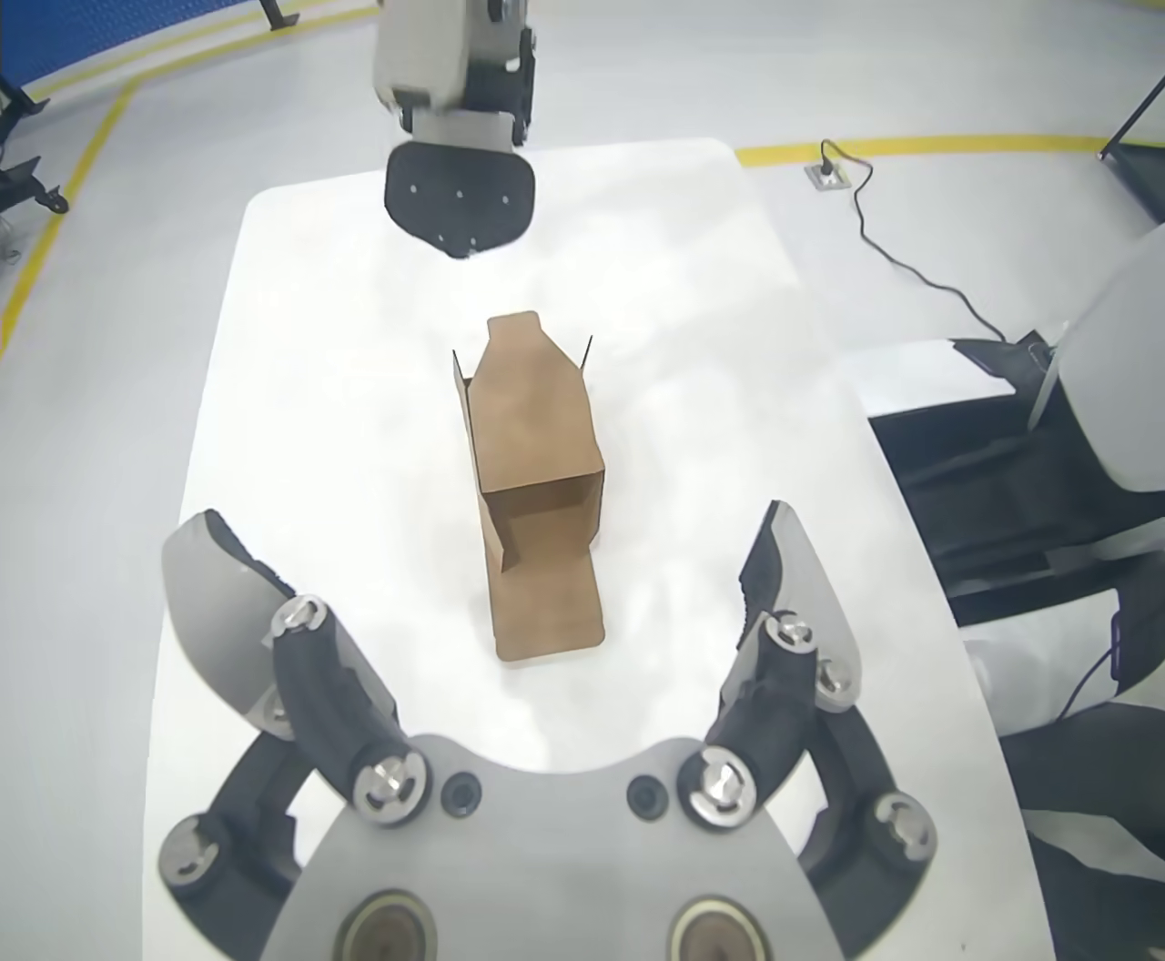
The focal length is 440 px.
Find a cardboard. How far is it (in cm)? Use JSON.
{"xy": [540, 469], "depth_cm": 27.5}
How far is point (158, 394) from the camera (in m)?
1.159
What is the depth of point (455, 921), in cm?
4.7
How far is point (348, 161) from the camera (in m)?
1.488
